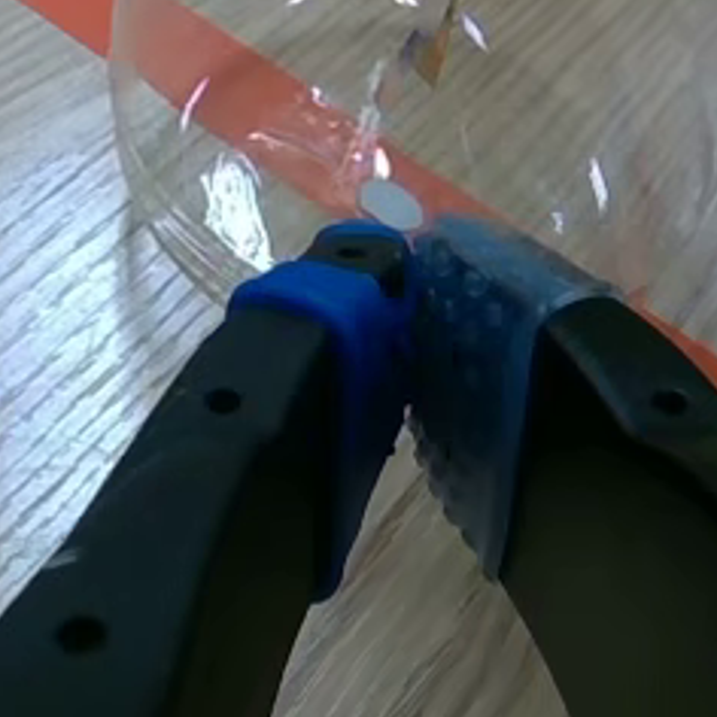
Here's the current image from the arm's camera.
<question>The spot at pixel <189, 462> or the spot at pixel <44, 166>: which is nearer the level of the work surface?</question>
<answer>The spot at pixel <44, 166>.</answer>
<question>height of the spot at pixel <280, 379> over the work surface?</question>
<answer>7.3 cm.</answer>
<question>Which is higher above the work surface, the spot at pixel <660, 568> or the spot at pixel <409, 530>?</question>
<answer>The spot at pixel <660, 568>.</answer>
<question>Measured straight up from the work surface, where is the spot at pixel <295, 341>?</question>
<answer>7.0 cm.</answer>
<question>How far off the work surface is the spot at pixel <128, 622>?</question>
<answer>8.7 cm.</answer>
